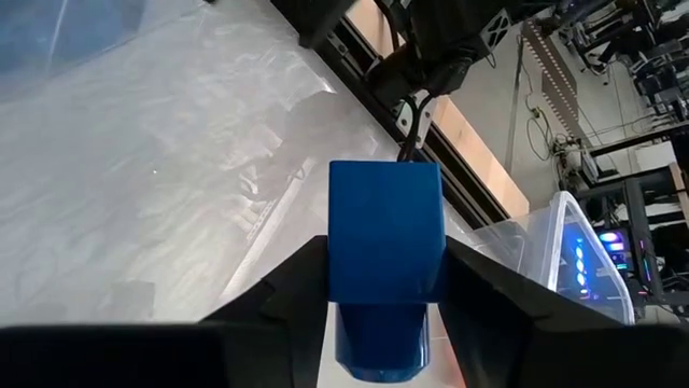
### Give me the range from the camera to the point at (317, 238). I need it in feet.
Maybe 0.3 ft.

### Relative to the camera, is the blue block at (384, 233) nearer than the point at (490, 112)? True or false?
true

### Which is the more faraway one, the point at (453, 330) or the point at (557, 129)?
The point at (557, 129) lies farther out.

